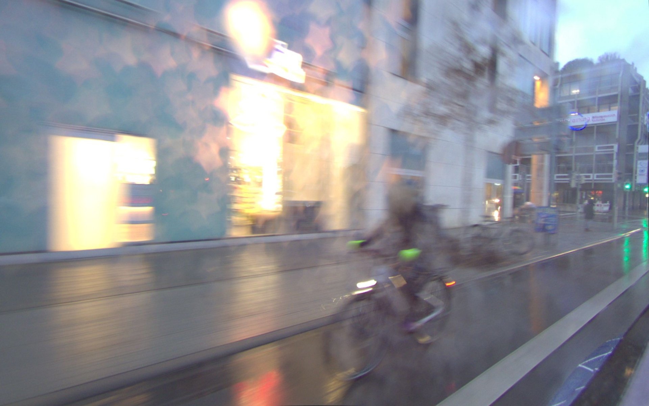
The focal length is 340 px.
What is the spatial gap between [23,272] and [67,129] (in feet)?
8.20

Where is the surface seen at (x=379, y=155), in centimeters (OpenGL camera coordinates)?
(198, 141, -1128)

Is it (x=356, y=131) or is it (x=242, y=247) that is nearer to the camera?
(x=242, y=247)

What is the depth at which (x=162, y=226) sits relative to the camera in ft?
23.9

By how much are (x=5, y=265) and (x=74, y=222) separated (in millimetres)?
1159

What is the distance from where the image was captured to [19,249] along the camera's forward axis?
582cm

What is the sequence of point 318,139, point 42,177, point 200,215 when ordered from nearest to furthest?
point 42,177
point 200,215
point 318,139

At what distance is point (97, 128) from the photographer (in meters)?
6.45

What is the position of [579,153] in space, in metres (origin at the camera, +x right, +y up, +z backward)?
(39.75, 6.67, -51.39)

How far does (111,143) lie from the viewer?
6.64 metres

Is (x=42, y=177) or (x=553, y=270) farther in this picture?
(x=553, y=270)

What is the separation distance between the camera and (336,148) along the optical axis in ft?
43.8

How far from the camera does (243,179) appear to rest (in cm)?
849

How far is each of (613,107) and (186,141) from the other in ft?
204

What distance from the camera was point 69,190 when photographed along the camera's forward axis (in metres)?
6.24

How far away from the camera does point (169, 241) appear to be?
24.2 ft

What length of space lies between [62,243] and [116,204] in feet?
3.61

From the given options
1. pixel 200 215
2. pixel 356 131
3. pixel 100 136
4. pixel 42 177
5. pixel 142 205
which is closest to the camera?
pixel 42 177

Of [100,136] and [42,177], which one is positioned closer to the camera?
[42,177]

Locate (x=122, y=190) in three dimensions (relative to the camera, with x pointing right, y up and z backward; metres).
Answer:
(-4.00, 0.16, -6.78)

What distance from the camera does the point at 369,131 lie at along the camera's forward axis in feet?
36.4

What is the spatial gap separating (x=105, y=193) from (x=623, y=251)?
14.0 m

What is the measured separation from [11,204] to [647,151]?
6465 cm
